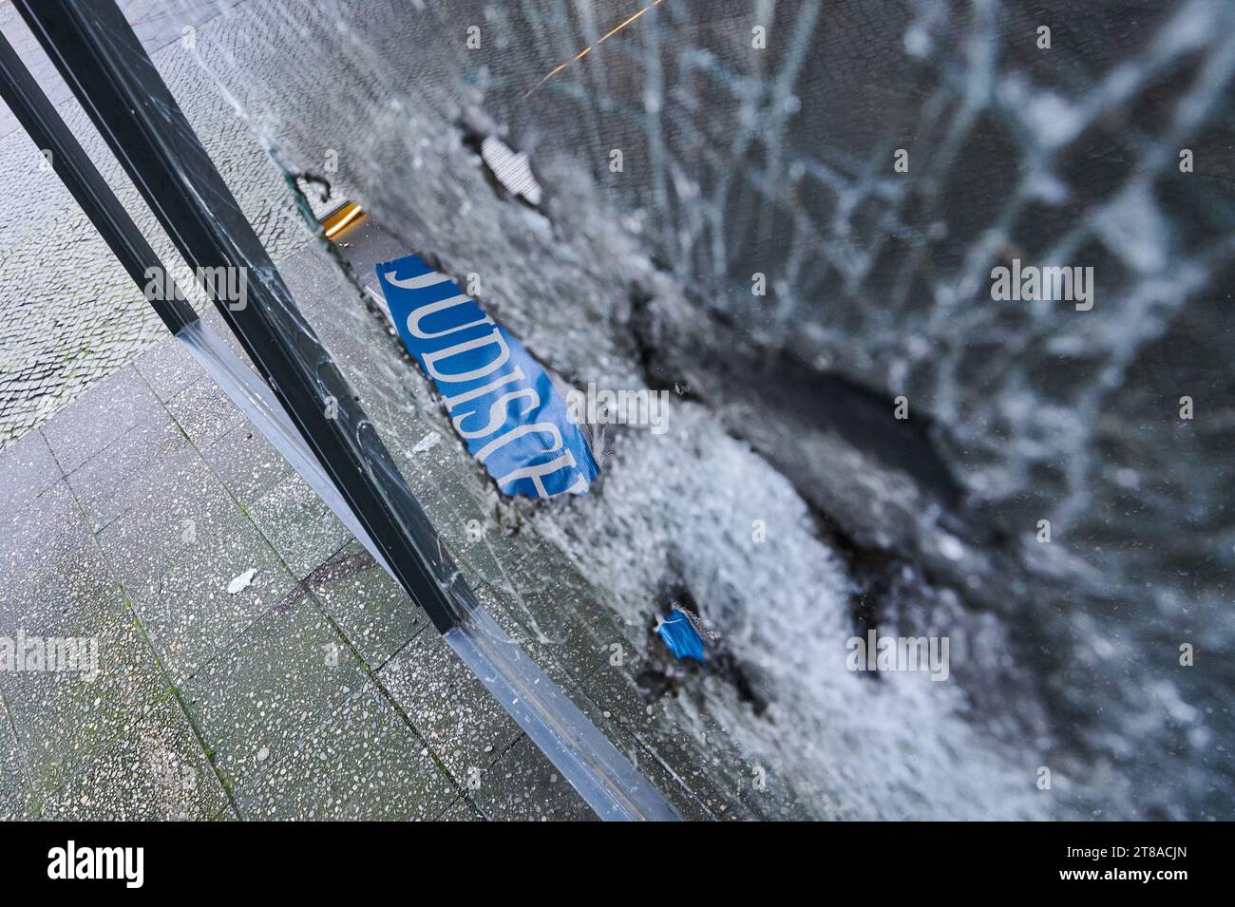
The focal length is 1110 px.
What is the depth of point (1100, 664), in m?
0.73
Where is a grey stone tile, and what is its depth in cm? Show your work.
Pixel: (353, 770)
Opposite edges: (239, 792), (432, 761)
Apparent size = sqrt((432 - 239)^2 + (792 - 761)^2) = 195 px
Real size ≈ 33.0 cm
Depth = focal length * real size / apparent size = 1110 * 33.0 / 195 = 187.8 cm
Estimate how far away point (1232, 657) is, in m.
0.69
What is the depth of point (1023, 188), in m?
0.63
